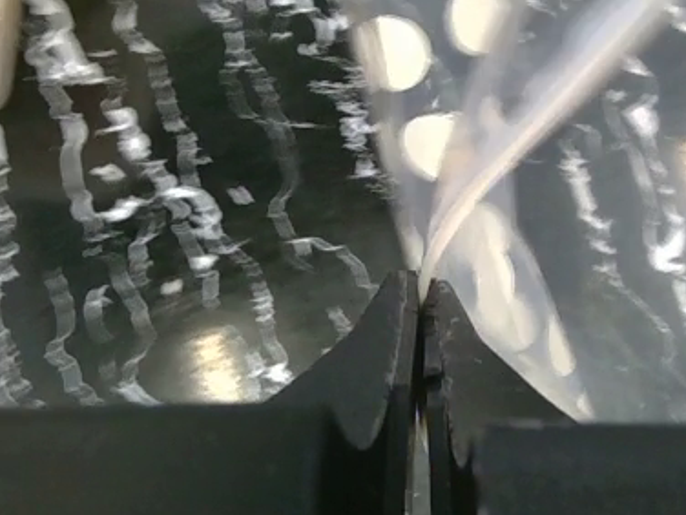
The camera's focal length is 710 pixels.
Camera-to-spot at (332, 119) range? Give it in cm.
Answer:
38.0 cm.
How far back is the spot at (218, 357) relative to the spot at (531, 462), as seen by the camera? Give it in cm.
Answer:
35.4 cm.
Depth to the spot at (234, 198), please. Give it in cm.
Answer:
38.3 cm.
Identify whichever of the spot at (628, 364) and the spot at (546, 441) lies farther from the camera.
Answer:
The spot at (628, 364).
Tell me how far into the scene the spot at (628, 190) sits, measured from the camera. Give it in cm.
Answer:
37.4 cm.
Kindly provide the distance between the spot at (628, 364) and the spot at (218, 357). Give it in cm.
Answer:
22.0 cm.
